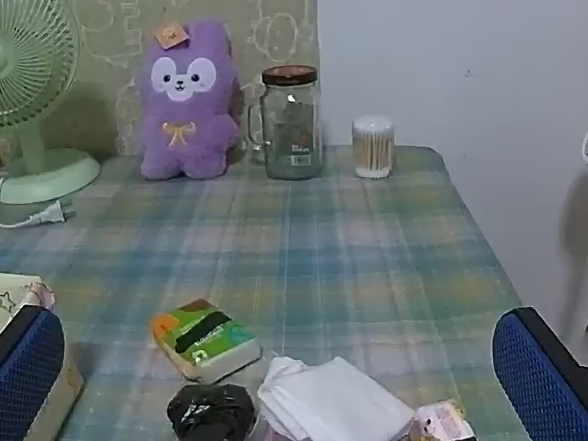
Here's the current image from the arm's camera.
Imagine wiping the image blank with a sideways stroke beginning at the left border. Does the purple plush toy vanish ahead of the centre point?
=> yes
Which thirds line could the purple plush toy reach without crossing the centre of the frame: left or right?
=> left
